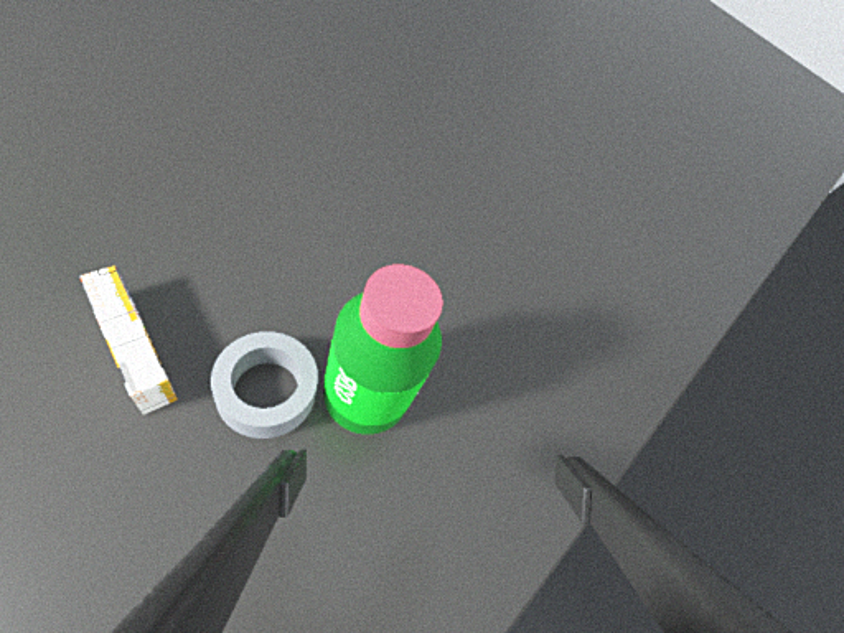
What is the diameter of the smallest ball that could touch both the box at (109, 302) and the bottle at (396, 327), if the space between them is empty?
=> 7.0 centimeters
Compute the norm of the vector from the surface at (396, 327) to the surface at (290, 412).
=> 8.7 centimeters
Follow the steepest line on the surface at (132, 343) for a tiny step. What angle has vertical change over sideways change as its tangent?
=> 0 deg
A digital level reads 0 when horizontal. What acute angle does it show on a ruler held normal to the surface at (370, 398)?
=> 0 deg
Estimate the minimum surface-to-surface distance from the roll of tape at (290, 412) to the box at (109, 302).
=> 1.7 centimeters
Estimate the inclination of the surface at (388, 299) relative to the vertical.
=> 90 deg
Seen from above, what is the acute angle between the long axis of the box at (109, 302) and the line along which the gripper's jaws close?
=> 56 deg
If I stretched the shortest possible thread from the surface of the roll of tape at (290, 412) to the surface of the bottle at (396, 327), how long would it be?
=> 0.4 centimeters
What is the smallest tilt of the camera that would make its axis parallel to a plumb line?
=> 33 deg
